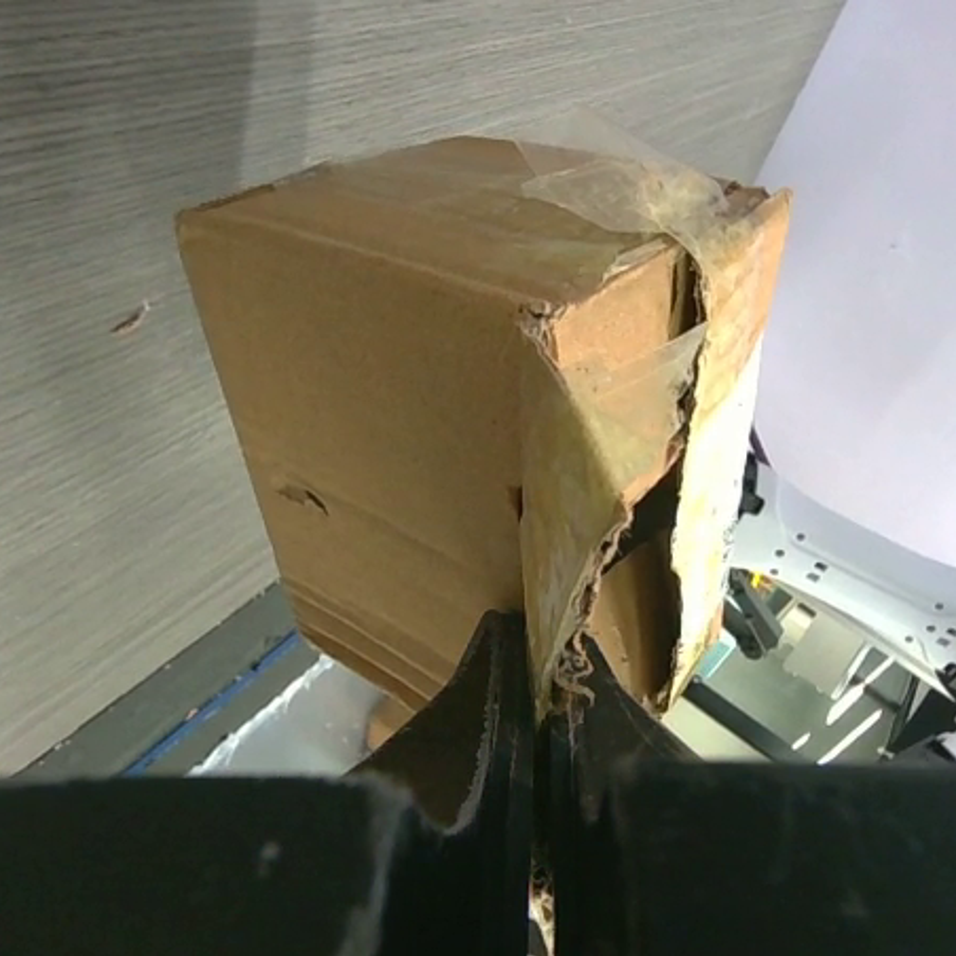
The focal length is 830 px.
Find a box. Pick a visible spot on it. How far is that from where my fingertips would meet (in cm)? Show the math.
Where the fingertips would meet: at (535, 614), depth ≈ 14.9 cm
Box: at (470, 371), depth ≈ 11.9 cm
Forward = object depth − fingertip depth = 11.9 − 14.9 = -3.0 cm
Right of the fingertips ≈ -0.9 cm
Down from the fingertips ≈ -3.8 cm
Total distance = √(forward² + right² + down²) = √((-3.0)² + (-0.9)² + (-3.8)²) = 4.9 cm
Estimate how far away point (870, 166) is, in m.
0.708
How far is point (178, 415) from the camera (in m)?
0.249
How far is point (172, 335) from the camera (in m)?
0.226
